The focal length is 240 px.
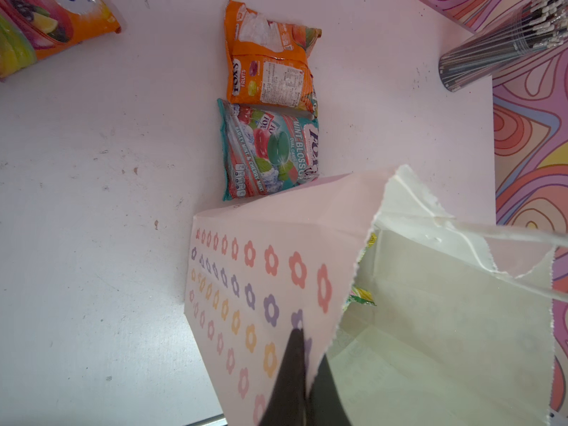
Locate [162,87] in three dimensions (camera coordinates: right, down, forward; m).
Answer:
(-0.151, -0.147, 0.307)

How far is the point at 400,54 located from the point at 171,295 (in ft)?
1.880

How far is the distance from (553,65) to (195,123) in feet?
2.786

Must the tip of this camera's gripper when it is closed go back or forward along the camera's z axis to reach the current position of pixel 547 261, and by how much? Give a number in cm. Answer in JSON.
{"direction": "forward", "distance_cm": 5.9}

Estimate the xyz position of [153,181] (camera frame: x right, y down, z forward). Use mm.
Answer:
(-158, -36, 302)

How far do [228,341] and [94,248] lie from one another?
231 millimetres

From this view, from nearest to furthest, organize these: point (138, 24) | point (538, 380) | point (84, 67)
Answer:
point (538, 380) < point (84, 67) < point (138, 24)

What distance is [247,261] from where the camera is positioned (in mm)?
129

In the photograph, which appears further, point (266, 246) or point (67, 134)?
point (67, 134)

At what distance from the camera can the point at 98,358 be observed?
0.279 m

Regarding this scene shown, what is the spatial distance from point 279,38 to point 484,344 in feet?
1.306

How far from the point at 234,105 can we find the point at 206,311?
252 mm

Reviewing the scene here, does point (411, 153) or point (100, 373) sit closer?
point (100, 373)

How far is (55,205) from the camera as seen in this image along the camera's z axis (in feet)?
0.881

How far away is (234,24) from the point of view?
316 millimetres

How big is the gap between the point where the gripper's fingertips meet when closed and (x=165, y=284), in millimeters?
260

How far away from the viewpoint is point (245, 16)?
31.5 cm

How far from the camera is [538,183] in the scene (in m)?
0.560

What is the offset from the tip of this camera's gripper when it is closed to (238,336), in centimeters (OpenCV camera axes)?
(-2.9, 1.0, 3.1)

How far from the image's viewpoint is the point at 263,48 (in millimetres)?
314

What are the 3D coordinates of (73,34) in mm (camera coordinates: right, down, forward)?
(-216, -173, 260)

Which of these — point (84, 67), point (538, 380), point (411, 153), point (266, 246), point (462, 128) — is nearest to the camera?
point (266, 246)

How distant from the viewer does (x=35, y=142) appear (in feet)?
0.864

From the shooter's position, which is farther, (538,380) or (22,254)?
(22,254)

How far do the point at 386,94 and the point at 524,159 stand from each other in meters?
0.468

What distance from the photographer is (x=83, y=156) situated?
0.278 meters

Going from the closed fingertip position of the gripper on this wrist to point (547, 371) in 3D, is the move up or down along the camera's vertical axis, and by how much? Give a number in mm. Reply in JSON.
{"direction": "down", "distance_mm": 54}
